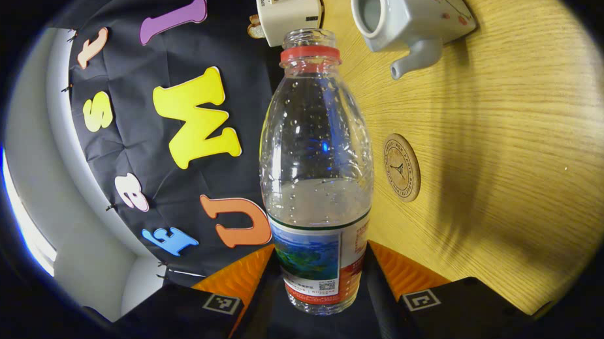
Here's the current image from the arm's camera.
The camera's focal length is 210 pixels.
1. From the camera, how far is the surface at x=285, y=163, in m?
0.093 metres.
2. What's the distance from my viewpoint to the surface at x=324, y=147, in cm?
8.9 centimetres.
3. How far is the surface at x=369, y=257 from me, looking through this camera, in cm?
11.6 centimetres.
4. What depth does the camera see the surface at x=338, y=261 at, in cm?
10.0 centimetres.
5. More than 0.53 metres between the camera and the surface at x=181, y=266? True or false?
True.
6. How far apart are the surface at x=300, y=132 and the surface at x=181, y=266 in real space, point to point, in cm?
130.7 centimetres.
